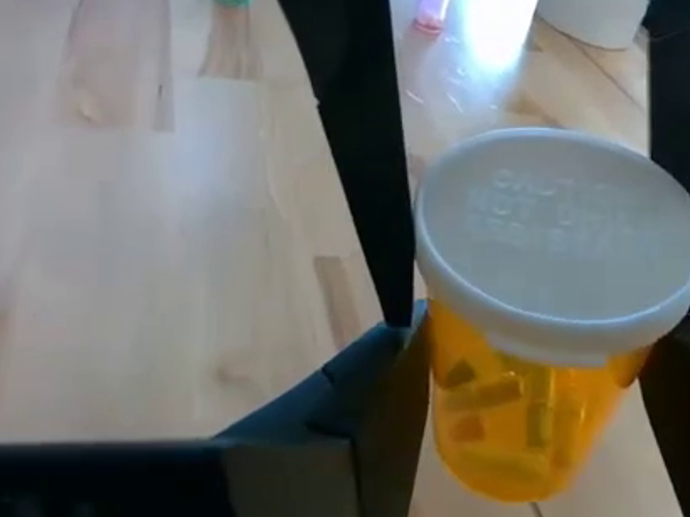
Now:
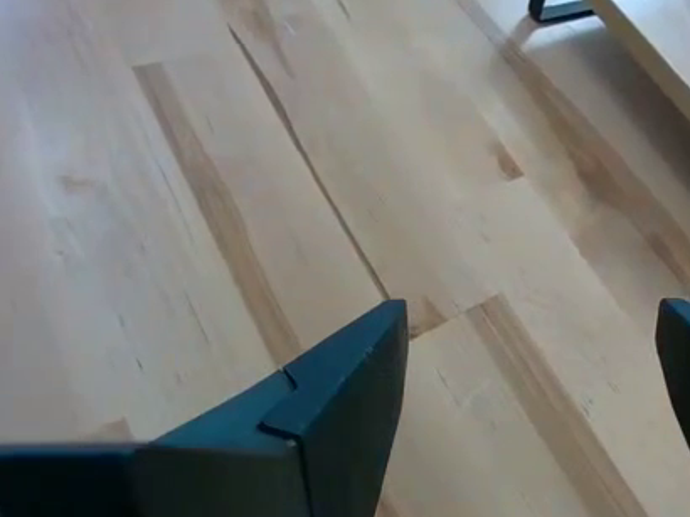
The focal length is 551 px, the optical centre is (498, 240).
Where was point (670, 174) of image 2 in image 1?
out of view
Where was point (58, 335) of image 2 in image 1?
out of view
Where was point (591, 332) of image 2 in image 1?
out of view
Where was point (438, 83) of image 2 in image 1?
hidden
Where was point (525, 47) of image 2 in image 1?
out of view
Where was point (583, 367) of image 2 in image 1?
out of view
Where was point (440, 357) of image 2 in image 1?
out of view
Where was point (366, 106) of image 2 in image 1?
hidden
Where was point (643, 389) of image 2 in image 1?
out of view
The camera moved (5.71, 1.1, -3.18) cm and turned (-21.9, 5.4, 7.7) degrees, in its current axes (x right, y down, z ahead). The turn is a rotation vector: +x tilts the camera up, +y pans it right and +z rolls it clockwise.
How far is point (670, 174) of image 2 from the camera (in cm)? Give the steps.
Same point in image 1: out of view, so can't triangulate
Estimated depth ≈ 28.4 cm
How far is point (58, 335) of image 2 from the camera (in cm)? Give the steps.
Same point in image 1: out of view, so can't triangulate
Estimated depth ≈ 16.9 cm
